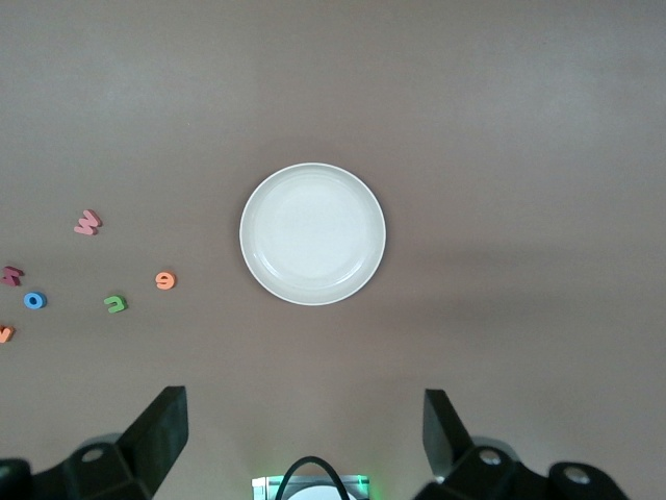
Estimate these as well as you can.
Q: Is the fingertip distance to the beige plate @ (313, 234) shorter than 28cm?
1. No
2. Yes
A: 1
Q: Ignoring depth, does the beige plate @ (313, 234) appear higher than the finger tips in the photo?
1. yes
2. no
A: 1
